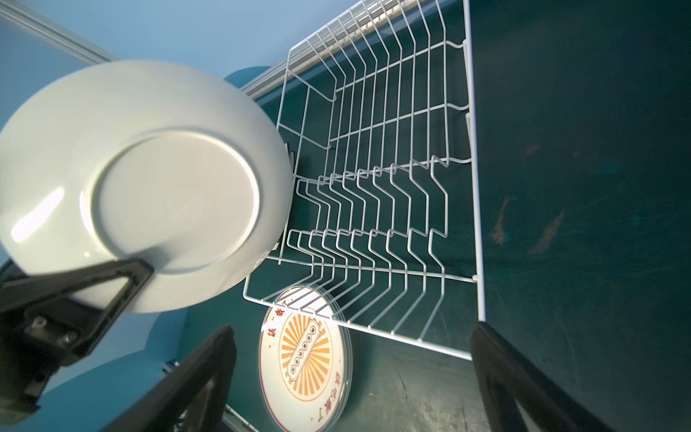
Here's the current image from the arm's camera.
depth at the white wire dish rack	17 inches
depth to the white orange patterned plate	15 inches
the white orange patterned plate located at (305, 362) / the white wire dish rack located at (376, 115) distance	16 inches
